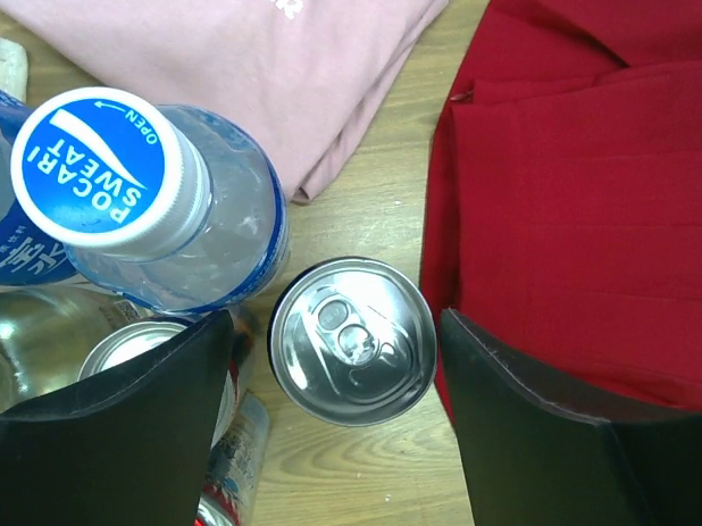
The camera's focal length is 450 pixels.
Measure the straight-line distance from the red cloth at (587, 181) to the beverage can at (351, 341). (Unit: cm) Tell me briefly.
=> Straight line: 21.2 cm.
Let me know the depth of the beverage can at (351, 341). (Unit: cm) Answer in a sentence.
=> The beverage can at (351, 341) sits about 14.0 cm away.
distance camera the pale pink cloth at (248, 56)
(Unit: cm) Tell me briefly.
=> Close to 26.6 cm.
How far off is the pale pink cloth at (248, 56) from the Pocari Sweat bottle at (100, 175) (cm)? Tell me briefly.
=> Looks like 21.8 cm.
